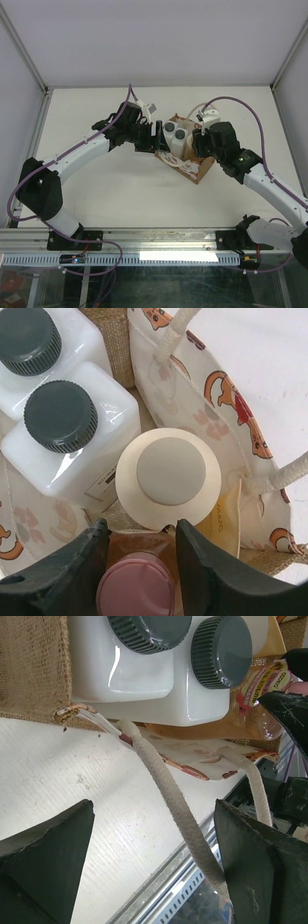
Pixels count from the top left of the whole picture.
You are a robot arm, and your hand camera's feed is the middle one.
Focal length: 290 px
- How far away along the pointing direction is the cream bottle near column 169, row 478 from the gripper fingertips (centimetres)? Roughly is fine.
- 3 centimetres
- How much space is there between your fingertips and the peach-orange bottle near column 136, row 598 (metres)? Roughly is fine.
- 0.05 metres
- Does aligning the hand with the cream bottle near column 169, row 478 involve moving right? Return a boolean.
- True
